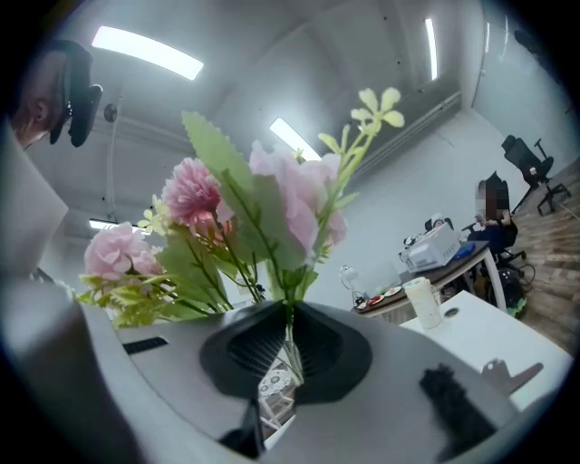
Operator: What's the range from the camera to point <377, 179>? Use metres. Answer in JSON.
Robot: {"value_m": 2.776}
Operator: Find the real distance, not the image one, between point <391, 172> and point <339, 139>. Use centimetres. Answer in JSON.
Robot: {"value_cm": 146.9}
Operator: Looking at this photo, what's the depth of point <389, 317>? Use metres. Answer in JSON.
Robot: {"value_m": 1.850}
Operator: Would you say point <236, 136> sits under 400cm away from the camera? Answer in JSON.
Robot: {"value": true}
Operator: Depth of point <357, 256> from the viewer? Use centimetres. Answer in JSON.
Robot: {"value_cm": 289.0}
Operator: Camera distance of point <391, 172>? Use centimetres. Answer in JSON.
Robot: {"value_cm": 257.6}
